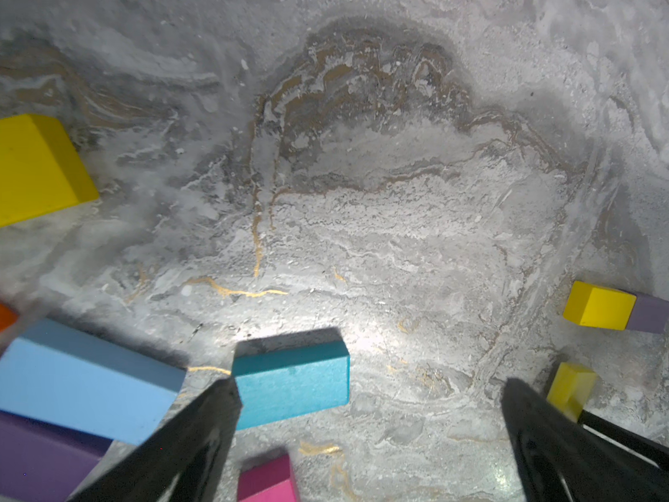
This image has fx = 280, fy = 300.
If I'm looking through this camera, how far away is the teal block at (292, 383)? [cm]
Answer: 14.4 centimeters from the camera.
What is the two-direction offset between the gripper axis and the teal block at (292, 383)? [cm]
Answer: Move 4.0 centimeters left and 3.9 centimeters down.
